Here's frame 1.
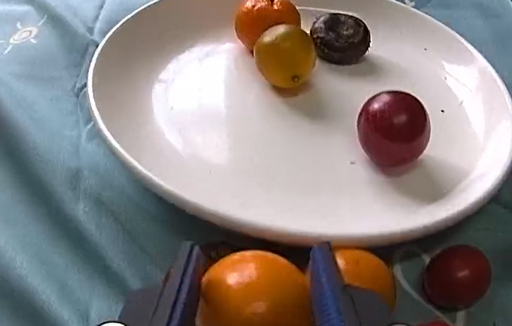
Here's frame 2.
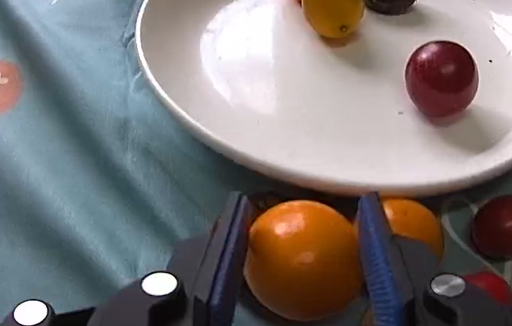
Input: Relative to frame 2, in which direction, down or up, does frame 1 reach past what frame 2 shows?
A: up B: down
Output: A: up
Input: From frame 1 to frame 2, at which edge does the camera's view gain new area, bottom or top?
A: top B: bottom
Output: B: bottom
